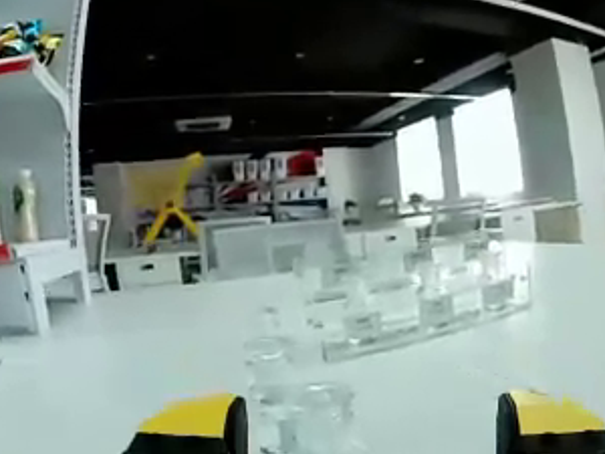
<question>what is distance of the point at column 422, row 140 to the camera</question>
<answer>605.3 centimeters.</answer>
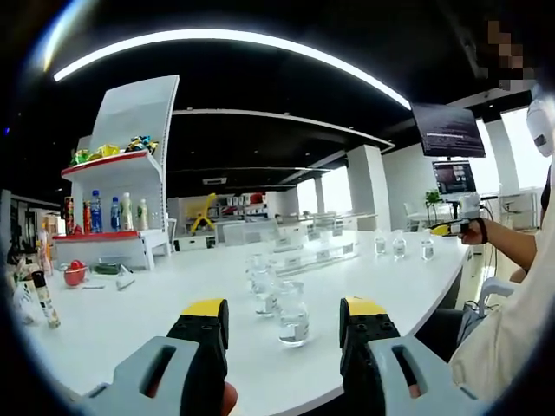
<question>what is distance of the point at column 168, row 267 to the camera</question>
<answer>67.1 centimeters.</answer>
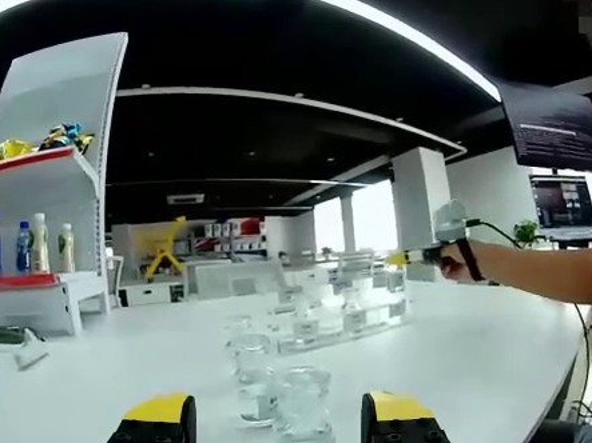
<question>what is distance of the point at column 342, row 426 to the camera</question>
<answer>22.0 centimeters.</answer>
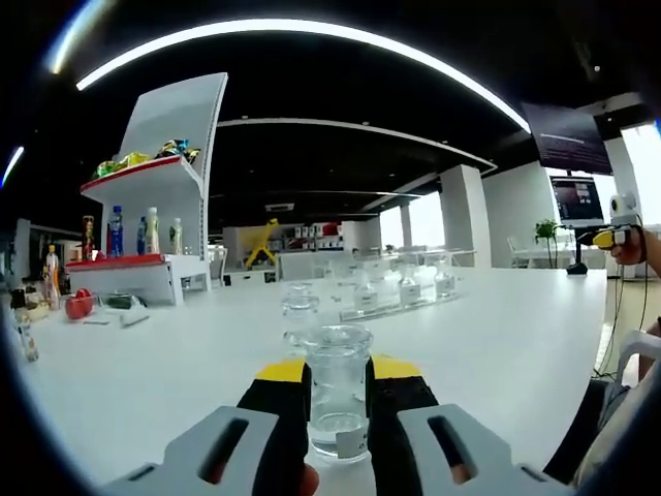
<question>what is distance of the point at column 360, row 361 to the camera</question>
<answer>9.5 centimeters.</answer>
